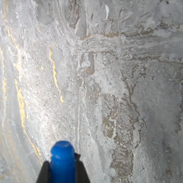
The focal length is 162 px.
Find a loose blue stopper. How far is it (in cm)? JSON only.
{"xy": [62, 170], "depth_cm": 8.5}
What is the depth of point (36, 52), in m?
0.207
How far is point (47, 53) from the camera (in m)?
0.204
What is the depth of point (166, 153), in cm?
18.8
